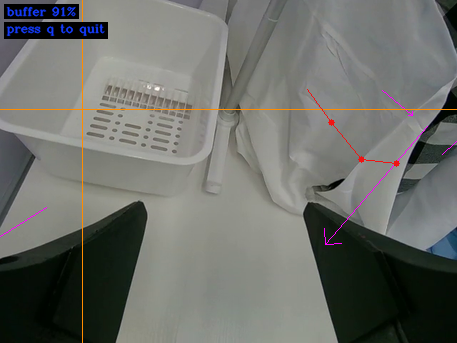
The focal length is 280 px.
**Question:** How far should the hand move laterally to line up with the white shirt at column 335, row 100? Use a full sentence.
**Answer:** Lining my fingers up with the white shirt at column 335, row 100 takes a sideways move of 15.7 centimeters to the right.

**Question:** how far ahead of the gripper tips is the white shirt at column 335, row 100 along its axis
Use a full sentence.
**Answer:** Along the tool axis, the white shirt at column 335, row 100 sits beyond the tool tip by 26.8 centimeters.

